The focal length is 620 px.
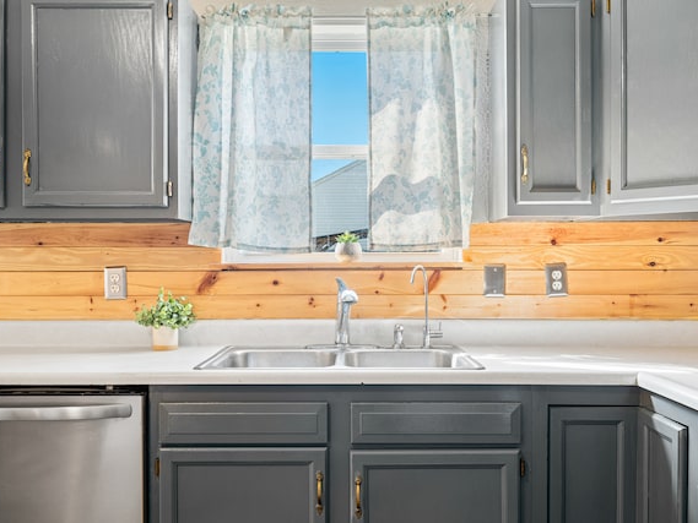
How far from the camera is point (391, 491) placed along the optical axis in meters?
1.77

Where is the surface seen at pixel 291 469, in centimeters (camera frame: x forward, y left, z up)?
(177, 17, -60)

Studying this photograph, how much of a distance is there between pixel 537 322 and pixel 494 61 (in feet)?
3.24

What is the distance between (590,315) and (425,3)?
1337 mm

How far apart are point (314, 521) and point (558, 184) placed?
134cm

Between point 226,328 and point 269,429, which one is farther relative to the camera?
point 226,328

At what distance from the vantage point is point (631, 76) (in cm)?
197

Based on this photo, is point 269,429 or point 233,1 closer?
point 269,429

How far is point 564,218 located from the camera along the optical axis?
2240mm

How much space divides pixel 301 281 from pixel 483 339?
2.42 ft

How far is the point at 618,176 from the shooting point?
2.01m

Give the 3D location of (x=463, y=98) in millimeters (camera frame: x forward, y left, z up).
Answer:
(2271, -420, 601)

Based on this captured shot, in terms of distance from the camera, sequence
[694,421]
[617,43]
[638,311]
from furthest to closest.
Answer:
[638,311], [617,43], [694,421]

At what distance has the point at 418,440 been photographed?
177cm

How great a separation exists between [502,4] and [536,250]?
0.91 metres

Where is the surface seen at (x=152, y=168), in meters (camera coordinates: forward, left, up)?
(2.04, 0.65, 0.31)

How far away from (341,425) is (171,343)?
2.58ft

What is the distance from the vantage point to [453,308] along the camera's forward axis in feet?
7.83

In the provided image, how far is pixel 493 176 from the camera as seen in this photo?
2275mm

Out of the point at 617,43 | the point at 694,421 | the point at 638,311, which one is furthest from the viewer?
the point at 638,311

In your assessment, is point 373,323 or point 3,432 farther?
point 373,323

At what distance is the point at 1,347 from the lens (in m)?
2.32

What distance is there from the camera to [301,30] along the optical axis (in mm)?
2282
